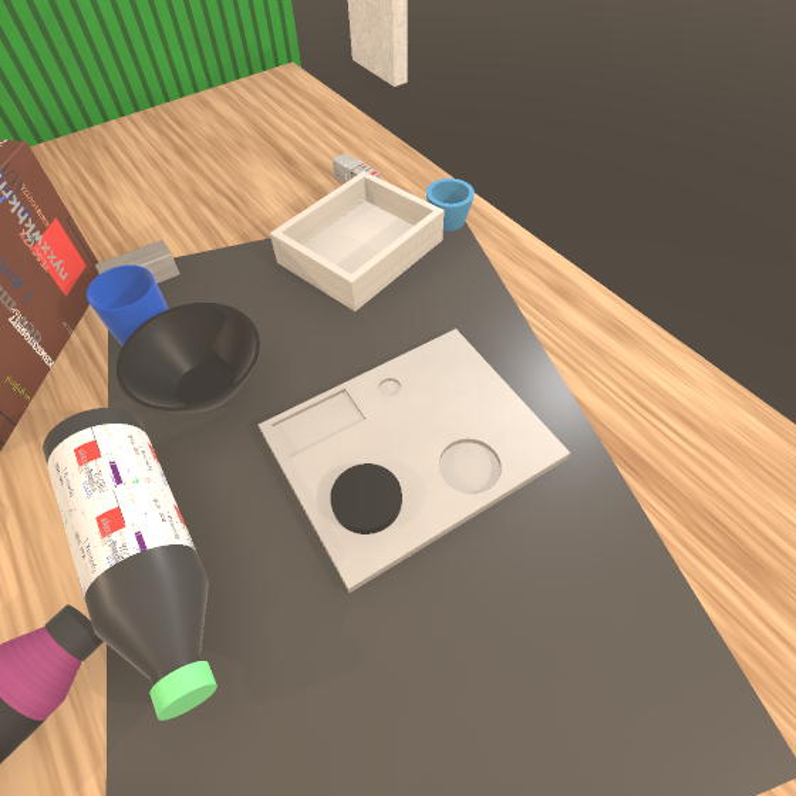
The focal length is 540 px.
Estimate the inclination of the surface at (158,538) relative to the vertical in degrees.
~51 deg
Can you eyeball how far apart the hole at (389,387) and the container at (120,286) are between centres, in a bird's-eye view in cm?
~22 cm
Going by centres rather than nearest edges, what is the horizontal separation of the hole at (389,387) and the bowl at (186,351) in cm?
~15 cm
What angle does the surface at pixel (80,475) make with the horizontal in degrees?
~13 deg
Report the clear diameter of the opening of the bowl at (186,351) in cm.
~10 cm
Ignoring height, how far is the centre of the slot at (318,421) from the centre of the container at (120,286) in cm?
~18 cm
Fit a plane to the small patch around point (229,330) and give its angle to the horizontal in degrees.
~57 deg
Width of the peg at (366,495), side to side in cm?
~5 cm
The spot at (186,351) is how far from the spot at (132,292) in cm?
~8 cm
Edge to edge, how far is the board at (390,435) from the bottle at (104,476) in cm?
~7 cm
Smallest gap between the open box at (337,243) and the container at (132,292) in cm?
~11 cm
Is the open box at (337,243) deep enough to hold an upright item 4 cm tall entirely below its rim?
No
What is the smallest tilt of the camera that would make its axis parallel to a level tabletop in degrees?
~55 deg
